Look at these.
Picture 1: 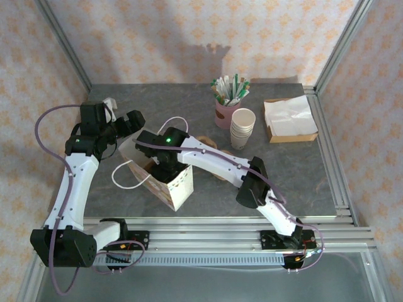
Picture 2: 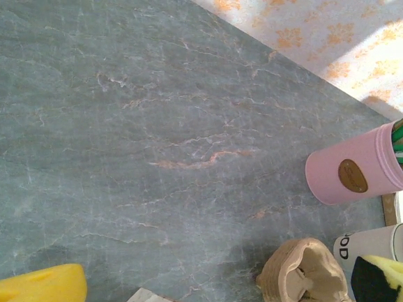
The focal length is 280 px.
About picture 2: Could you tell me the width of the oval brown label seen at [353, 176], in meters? 0.03 meters.
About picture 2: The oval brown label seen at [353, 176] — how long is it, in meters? 0.06 meters.
